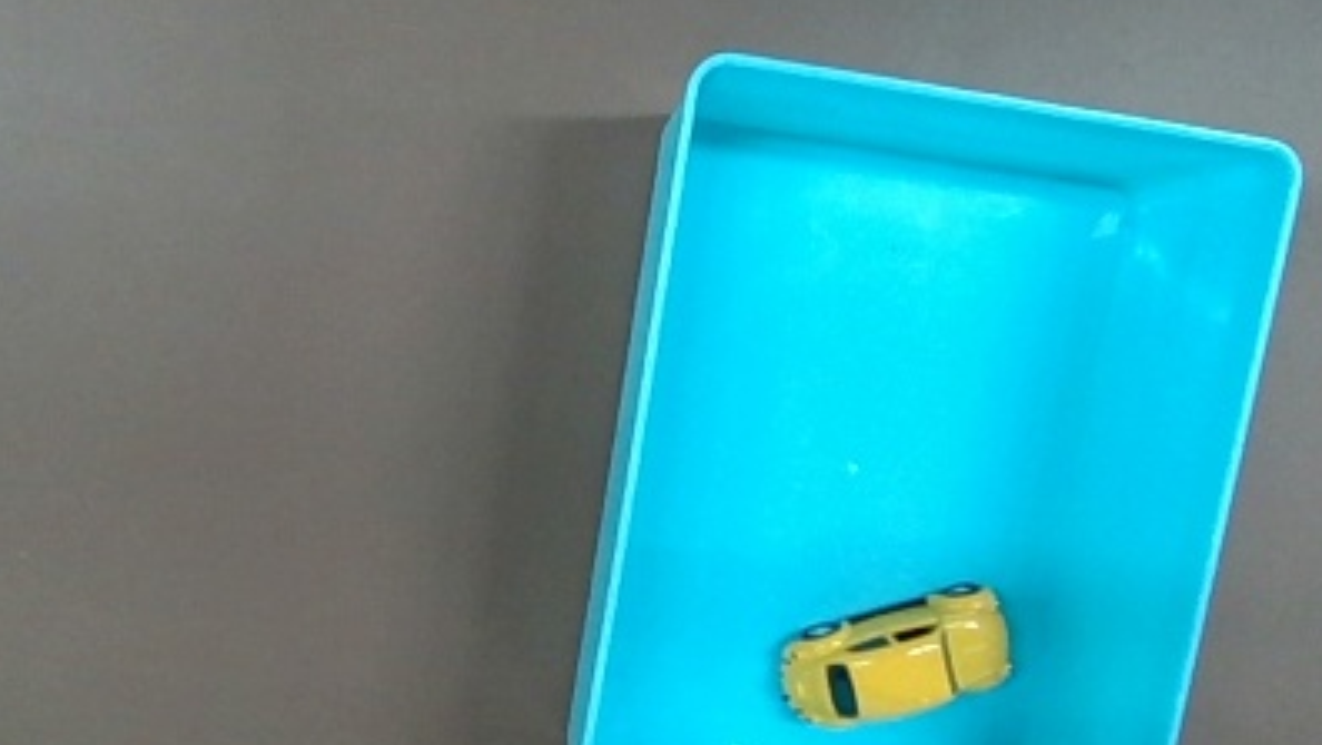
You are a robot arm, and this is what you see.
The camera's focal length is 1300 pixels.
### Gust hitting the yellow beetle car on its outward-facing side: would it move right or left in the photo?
Left

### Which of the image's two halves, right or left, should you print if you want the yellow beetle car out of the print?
Left

